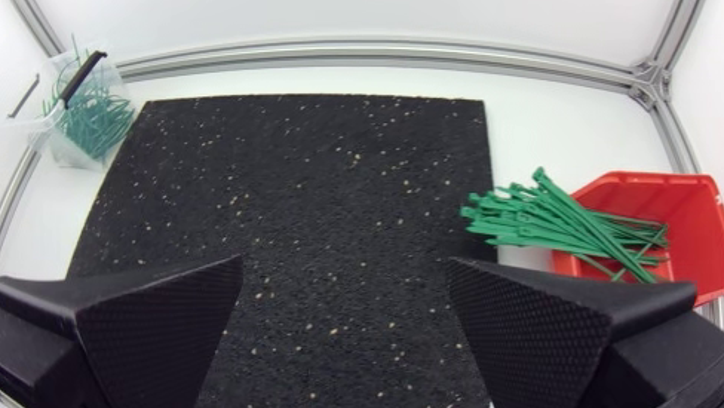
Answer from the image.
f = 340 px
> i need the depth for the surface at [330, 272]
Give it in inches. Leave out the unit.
14
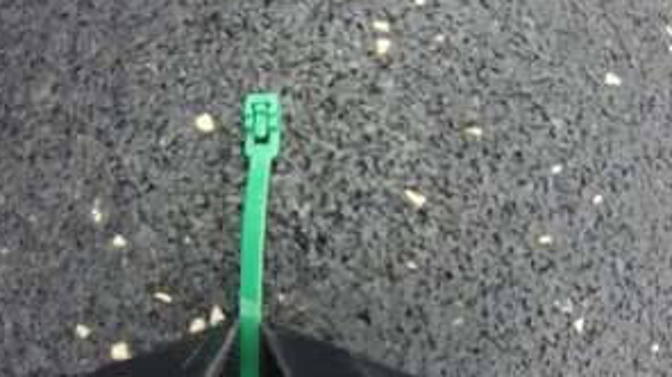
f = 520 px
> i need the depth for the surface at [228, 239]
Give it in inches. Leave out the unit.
5
